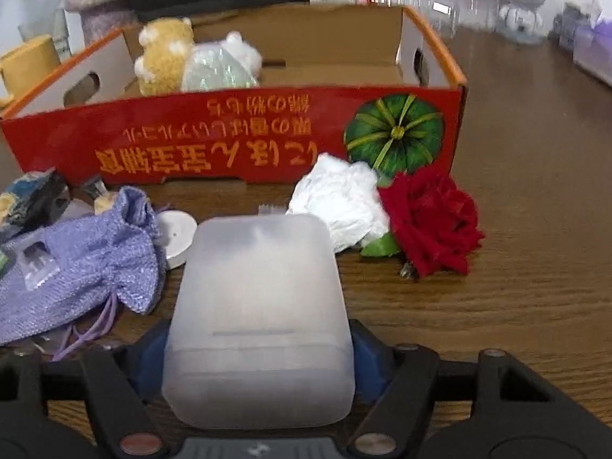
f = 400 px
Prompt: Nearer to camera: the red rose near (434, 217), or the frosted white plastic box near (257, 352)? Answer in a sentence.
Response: That's the frosted white plastic box.

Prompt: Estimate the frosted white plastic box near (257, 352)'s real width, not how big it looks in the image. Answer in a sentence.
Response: I'd estimate 2.1 inches.

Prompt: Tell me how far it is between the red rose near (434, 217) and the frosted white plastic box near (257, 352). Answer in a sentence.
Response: I get 4.6 inches.

